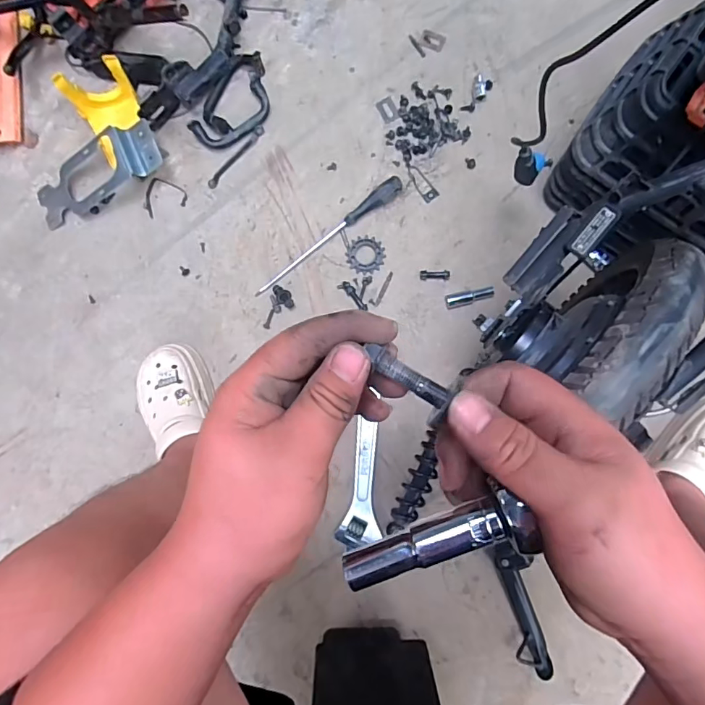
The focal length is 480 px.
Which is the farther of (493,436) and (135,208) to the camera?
(135,208)

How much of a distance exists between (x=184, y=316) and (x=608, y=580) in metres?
0.77

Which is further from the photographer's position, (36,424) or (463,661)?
(36,424)

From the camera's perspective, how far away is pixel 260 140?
84.7 centimetres

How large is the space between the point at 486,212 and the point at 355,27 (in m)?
0.41

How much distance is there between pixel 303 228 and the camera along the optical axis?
82.9 cm

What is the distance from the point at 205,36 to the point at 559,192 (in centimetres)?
68.7

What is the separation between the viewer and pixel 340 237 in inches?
32.20

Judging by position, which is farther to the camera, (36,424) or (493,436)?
(36,424)

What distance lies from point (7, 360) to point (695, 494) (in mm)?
1105

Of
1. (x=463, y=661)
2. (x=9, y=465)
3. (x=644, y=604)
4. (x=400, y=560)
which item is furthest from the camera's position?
(x=9, y=465)

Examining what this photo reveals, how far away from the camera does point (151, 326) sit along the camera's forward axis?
83.9cm

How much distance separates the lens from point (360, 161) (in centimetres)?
82.9

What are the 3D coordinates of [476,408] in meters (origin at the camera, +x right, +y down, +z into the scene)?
(0.053, 0.024, 0.202)

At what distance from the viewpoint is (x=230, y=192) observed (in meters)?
0.85

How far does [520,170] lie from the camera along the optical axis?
648 mm

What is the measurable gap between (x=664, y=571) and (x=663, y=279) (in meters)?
0.32

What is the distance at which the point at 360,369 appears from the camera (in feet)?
0.70

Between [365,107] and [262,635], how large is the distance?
0.90m

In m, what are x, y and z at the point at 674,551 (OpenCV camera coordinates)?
(0.126, 0.078, 0.186)

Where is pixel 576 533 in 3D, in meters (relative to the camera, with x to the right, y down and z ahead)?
(0.085, 0.069, 0.180)

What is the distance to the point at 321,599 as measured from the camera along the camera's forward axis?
0.76 m

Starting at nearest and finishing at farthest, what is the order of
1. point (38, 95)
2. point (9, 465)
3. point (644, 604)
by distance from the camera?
point (644, 604)
point (9, 465)
point (38, 95)
